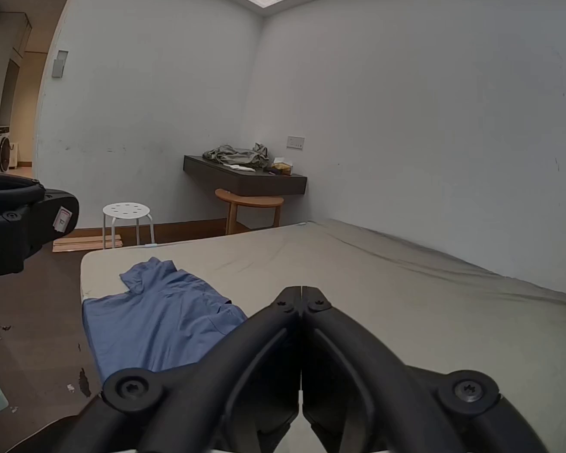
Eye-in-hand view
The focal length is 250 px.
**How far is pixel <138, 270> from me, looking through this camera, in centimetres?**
69.0 centimetres.

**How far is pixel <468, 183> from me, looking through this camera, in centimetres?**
105.7 centimetres.

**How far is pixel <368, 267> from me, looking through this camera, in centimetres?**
102.4 centimetres.

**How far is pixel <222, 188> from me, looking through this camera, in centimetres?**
161.2 centimetres.

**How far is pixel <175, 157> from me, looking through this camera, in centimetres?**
199.7 centimetres.

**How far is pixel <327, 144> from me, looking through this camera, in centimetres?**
167.2 centimetres.

